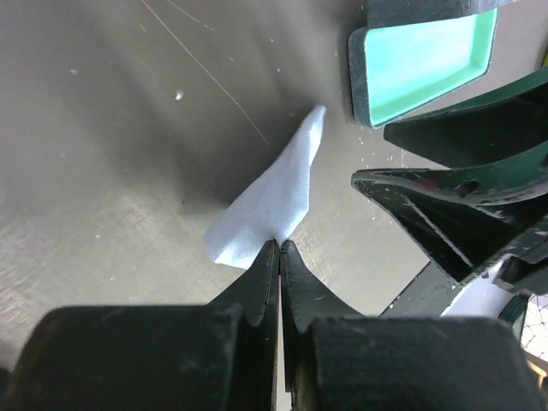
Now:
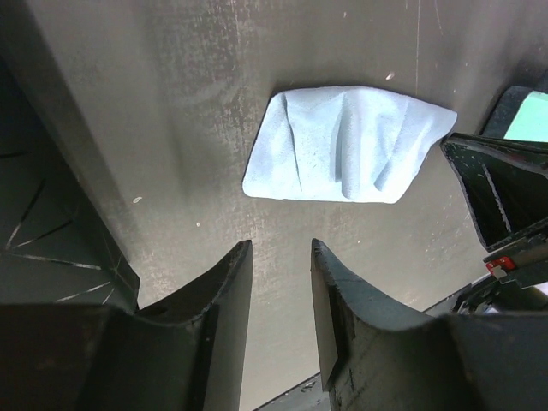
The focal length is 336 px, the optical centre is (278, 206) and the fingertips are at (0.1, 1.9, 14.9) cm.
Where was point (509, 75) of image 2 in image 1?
[343, 22]
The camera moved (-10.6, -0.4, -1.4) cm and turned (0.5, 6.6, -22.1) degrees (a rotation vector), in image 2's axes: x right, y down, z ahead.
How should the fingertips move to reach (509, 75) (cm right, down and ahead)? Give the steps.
In image 1: (343, 22)
Lens distortion: small
With the camera's turn undone = (343, 22) rotated by (-0.5, -6.6, 22.1) degrees = (366, 60)
Parallax in x = 366 - 509 = -143 px
Pixels from centre = 366 - 278 = 88 px
Depth = (focal length × move right - pixels from centre × move ahead) / parallax = (336 × (-10.6) - 88 × (-1.4)) / (-143) = (-3561.6 - (-123.2)) / (-143) = -3438.4 / (-143) = 24.0 cm
Right of the camera ≈ 16.7 cm
Down from the camera ≈ -9.5 cm
Offset = (right, down, depth) - fingertips = (16.7, -9.5, 24.0) - (0.1, 1.9, 14.9) = (16.6, -11.4, 9.1) cm
Between the fingers? no
